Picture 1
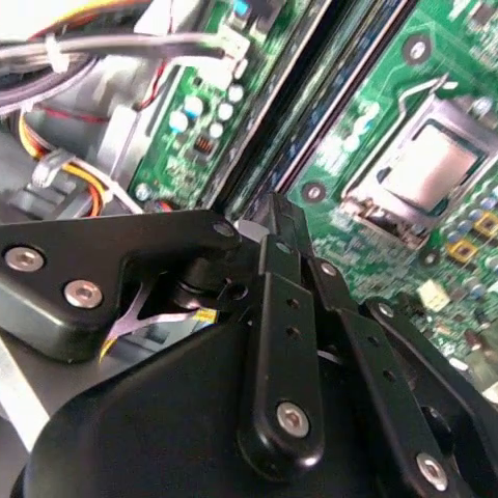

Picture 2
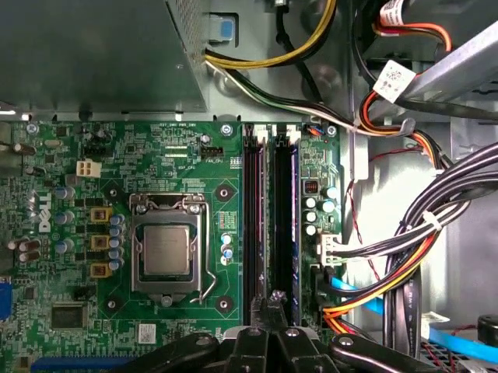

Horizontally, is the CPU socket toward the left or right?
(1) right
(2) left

(2)

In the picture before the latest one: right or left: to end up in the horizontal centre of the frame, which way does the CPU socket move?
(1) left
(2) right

(1)

